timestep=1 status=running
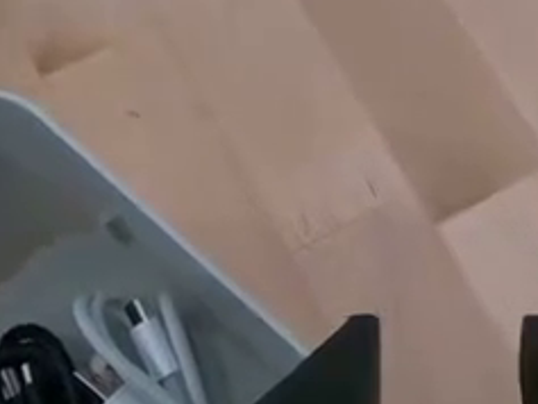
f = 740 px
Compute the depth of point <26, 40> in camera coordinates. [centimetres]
28.7
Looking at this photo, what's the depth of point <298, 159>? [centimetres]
25.8
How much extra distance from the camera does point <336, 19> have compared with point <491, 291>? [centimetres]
4.1
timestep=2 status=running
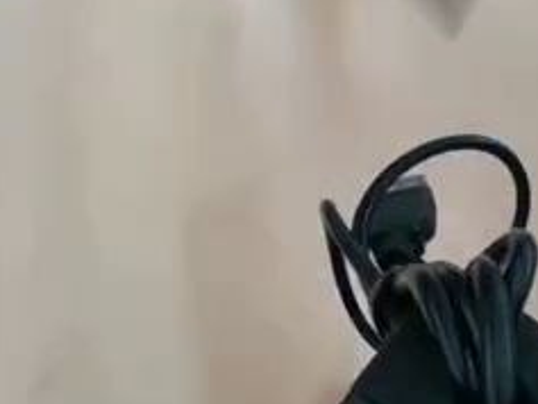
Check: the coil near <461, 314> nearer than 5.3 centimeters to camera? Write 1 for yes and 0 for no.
0
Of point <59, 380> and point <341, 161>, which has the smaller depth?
point <59, 380>
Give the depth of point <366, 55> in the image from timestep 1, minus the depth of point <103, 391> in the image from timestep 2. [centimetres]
-6.8
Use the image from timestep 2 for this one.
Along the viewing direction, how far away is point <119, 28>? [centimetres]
48.8
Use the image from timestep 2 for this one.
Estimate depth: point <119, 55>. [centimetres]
47.3
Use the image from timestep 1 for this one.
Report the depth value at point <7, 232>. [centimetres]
23.9
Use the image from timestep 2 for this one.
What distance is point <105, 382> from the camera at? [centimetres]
34.0
